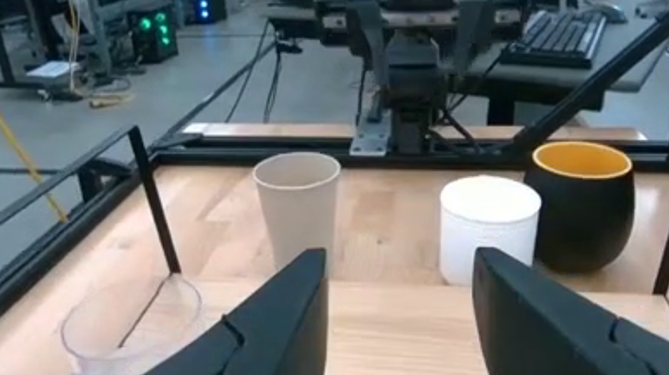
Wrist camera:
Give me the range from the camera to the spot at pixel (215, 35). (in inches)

Close to 205.0 in.

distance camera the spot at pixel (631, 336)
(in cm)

Roughly 6.9 cm.

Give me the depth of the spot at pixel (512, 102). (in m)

Roughly 0.999 m from the viewpoint.

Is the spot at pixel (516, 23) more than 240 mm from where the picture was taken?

Yes

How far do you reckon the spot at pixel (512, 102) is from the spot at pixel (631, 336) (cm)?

Estimated: 98.8 cm.

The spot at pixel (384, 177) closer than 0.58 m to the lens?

No

